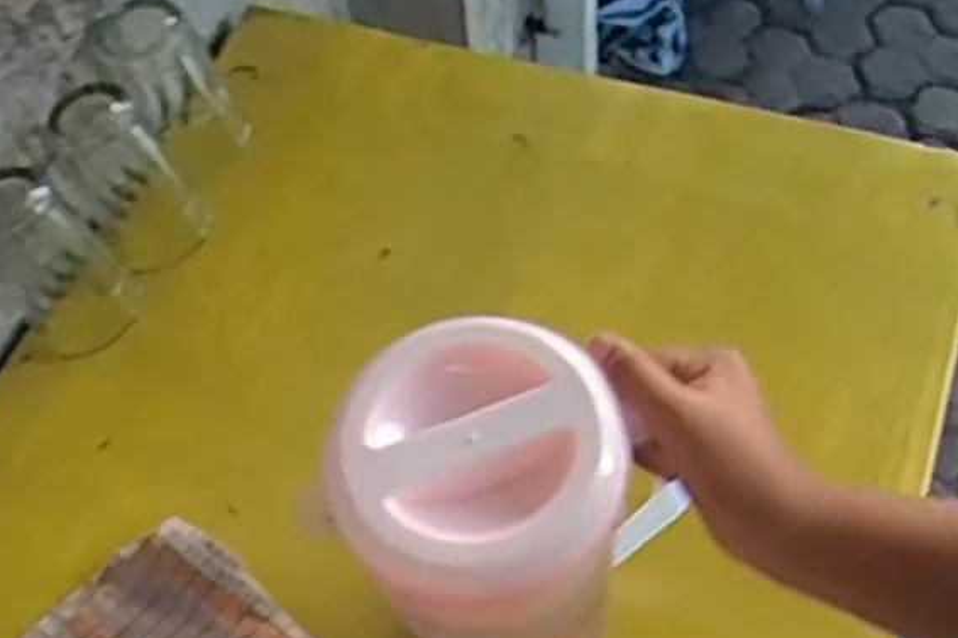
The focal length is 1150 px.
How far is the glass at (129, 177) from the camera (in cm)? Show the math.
Edge pixels: (60, 101), (179, 261)
True size ≈ 14.0 cm
Size in pixels = √((179 − 60)² + (261 − 101)²) = 199 px
Distance = focal length × true size / size in pixels = 1150 × 14.0 / 199 = 80.9 cm
